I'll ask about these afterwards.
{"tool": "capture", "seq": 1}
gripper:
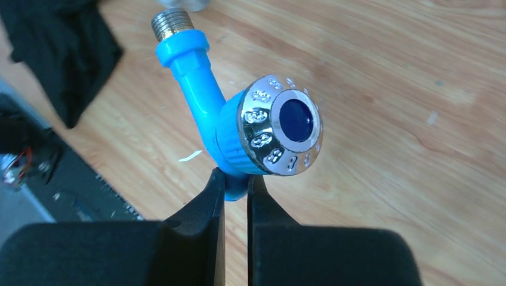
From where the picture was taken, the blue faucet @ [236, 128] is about 9 centimetres away.
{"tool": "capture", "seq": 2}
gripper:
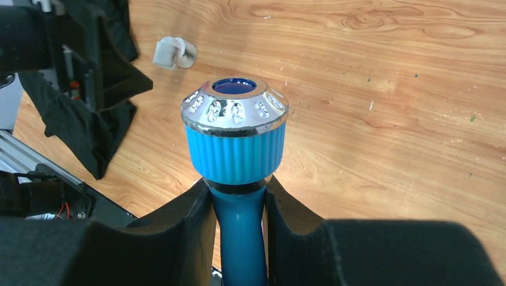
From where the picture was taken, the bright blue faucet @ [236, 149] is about 9 centimetres away.
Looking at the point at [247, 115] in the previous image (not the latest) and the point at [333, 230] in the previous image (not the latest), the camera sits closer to the point at [333, 230] in the previous image (not the latest).
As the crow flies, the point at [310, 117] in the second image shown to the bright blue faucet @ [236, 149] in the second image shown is 24 centimetres.
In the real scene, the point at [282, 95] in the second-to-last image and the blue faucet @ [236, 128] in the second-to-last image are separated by 2 centimetres, point to point.
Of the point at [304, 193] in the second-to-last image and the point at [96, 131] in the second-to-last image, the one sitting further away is the point at [96, 131] in the second-to-last image.
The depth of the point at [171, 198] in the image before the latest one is 32 centimetres.
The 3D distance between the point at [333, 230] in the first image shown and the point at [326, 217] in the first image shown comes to 23 centimetres.
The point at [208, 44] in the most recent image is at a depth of 38 centimetres.
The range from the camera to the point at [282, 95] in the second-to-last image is 9 centimetres.
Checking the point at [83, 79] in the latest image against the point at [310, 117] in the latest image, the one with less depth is the point at [83, 79] in the latest image.
